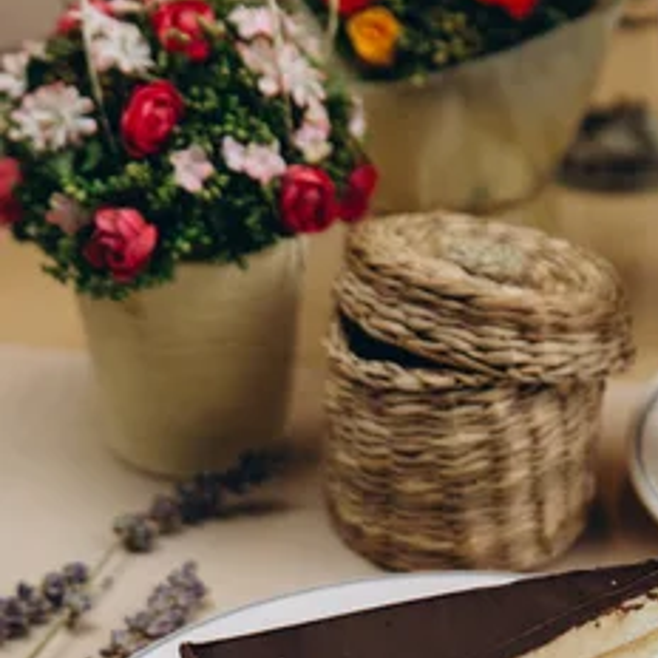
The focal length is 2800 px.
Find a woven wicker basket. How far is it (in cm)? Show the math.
Pixel: (466, 392)
Edge pixels: (446, 565), (489, 222)
Span in the image = √((489 − 446)² + (565 − 222)²) = 346 px
Real span ≈ 9.4 cm
Depth = focal length × real span / span in the image = 2800 × 9.4 / 346 = 76.1 cm
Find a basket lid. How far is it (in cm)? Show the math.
Pixel: (486, 296)
Edge pixels: (344, 265), (628, 330)
Span in the image = √((628 − 344)² + (330 − 265)²) = 291 px
Real span ≈ 7.8 cm
Depth = focal length × real span / span in the image = 2800 × 7.8 / 291 = 75.1 cm
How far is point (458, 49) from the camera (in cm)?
88.0
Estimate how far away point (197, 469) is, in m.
0.838
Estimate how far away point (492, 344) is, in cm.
74.1
